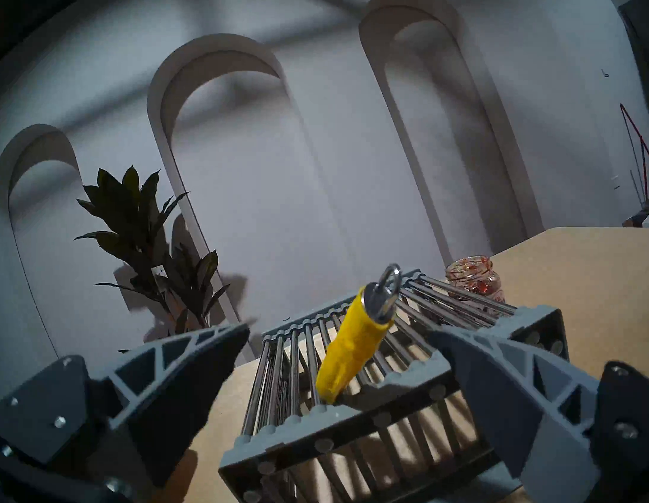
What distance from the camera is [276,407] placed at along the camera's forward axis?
19.9 centimetres

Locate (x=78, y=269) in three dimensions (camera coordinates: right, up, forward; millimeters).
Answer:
(-1533, -116, 1652)

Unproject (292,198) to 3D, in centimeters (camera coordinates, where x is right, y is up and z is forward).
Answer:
(-19.9, 32.3, 176.6)

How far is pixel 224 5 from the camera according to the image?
148.3 centimetres

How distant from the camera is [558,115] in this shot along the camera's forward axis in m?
1.697

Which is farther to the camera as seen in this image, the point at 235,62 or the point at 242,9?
the point at 235,62

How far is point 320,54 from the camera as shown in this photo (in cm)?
154.9

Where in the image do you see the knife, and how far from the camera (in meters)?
(350, 347), 0.120 meters

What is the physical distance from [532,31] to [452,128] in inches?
40.10

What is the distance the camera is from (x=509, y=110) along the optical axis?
1660 millimetres

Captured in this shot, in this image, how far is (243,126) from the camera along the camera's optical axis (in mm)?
1719

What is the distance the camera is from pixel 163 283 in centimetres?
138.7

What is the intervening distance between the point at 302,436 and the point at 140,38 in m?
2.158

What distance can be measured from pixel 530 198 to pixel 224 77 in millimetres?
2111

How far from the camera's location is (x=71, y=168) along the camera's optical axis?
63.67 inches

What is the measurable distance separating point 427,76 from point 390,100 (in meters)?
0.334

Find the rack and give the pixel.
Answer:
(378,438)

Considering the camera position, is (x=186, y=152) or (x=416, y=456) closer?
(x=416, y=456)
